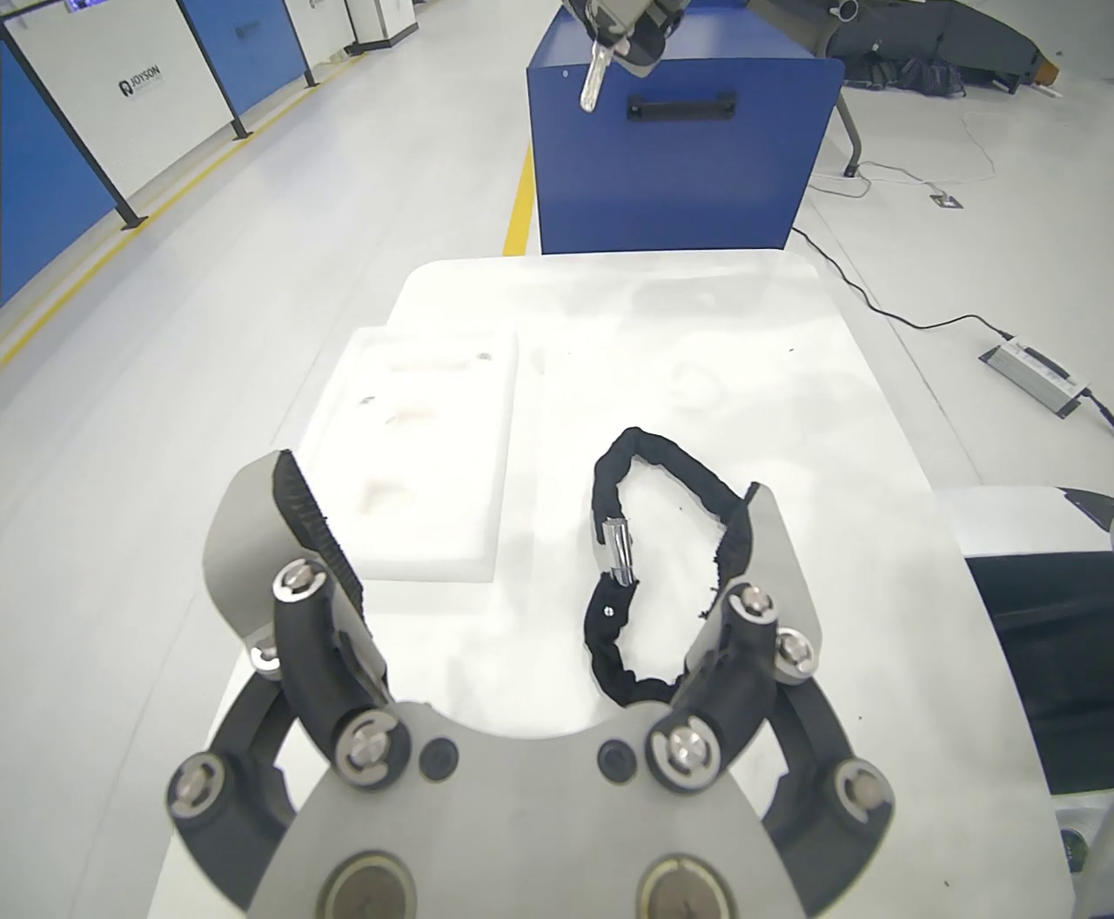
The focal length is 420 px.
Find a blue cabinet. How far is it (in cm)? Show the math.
Location: (679, 147)
Edges: (531, 129), (828, 122)
Size in the image = √((828 − 531)² + (129 − 122)²) = 297 px
True size ≈ 40.1 cm
Distance = focal length × true size ÷ size in the image = 420 × 40.1 ÷ 297 = 56.7 cm
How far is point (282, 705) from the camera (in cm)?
8.2
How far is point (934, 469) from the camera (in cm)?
102.5
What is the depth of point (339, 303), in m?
1.67
